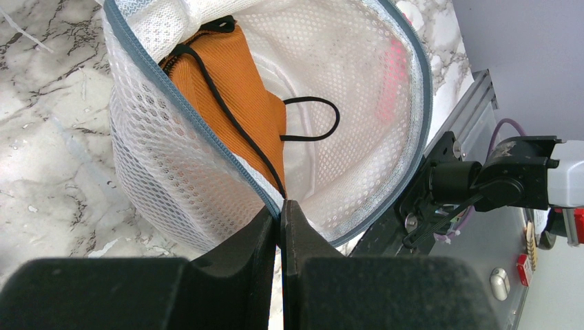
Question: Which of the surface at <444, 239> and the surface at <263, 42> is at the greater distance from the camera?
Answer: The farther one is the surface at <444, 239>.

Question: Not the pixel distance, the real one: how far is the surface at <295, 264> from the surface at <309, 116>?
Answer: Approximately 7.6 inches.

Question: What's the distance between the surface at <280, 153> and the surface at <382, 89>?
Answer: The distance is about 3.7 inches.

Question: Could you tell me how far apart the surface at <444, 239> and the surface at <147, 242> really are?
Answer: Just about 17.2 inches.

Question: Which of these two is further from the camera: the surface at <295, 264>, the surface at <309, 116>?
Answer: It's the surface at <309, 116>.

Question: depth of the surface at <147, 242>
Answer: Roughly 8.1 inches from the viewpoint.

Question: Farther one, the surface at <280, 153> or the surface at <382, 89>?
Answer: The surface at <280, 153> is the farther one.

